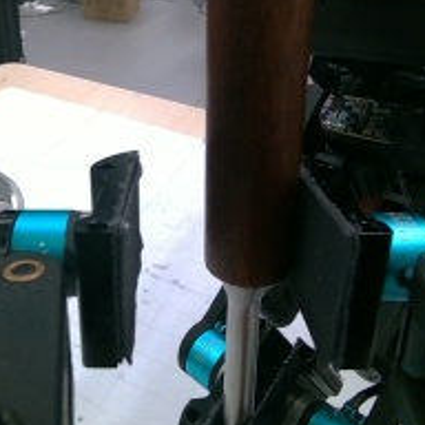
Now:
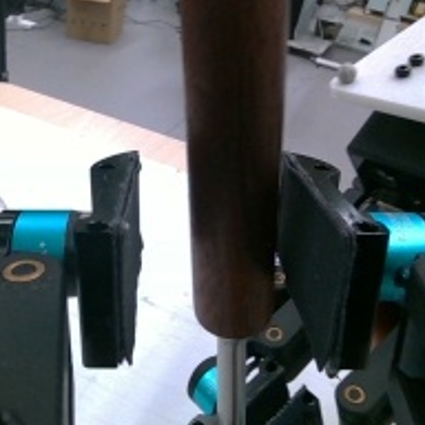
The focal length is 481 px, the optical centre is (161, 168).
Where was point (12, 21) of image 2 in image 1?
[27, 7]
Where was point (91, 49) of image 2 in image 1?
[110, 29]
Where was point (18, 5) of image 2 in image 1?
out of view
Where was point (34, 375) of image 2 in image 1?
on the gripper
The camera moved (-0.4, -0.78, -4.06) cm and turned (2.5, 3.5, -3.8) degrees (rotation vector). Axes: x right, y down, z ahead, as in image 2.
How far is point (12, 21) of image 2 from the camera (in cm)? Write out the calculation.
Same point in image 1: (27, 7)
Lens distortion: small
Corrected for the turn = (27, 7) rotated by (-2.5, -3.5, 3.8) degrees = (7, 18)
Parallax in x = 7 - 12 = -5 px, too small to triangulate
Depth ≈ 303.6 cm
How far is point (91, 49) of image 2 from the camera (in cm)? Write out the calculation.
Same point in image 1: (110, 29)
Lens distortion: small
Corrected for the turn = (110, 29) rotated by (-2.5, -3.5, 3.8) degrees = (89, 46)
Parallax in y = 46 - 49 = -3 px, too small to triangulate
Depth ≈ 280.7 cm
